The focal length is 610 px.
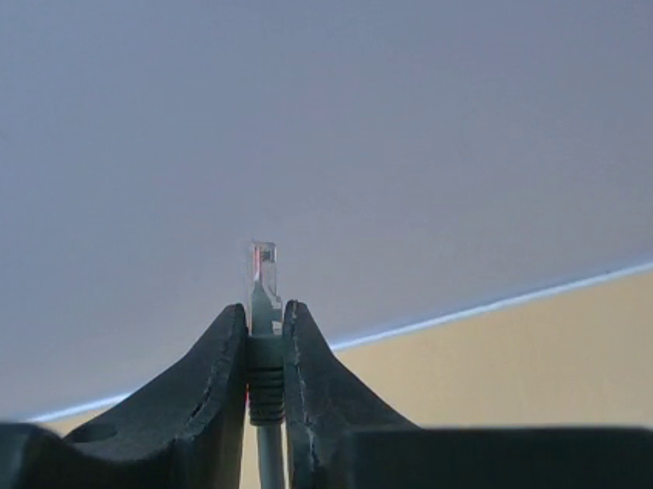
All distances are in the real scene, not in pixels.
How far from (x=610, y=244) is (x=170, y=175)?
31.0 cm

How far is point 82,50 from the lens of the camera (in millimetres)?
308

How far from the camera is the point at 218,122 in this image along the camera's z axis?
349 millimetres

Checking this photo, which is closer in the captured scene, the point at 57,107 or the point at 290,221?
the point at 57,107

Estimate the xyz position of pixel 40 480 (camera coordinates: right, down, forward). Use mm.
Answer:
(-17, 14, 35)

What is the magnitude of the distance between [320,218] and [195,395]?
0.329 meters

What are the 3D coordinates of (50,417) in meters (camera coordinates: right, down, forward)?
(-0.308, 0.193, 0.660)

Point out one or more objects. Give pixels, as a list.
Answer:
- plug (263, 266)

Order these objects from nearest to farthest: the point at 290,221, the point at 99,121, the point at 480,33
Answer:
the point at 480,33 < the point at 99,121 < the point at 290,221

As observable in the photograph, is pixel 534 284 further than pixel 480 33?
Yes

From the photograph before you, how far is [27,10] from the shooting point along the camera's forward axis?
0.288 metres

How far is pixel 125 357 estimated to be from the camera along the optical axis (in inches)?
22.18

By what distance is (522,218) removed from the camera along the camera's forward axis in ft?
1.380

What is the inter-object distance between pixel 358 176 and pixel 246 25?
12.4 cm

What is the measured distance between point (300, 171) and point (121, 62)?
12.5 cm

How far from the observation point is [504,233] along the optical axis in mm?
433

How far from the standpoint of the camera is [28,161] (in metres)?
0.368

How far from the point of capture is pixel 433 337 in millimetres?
513
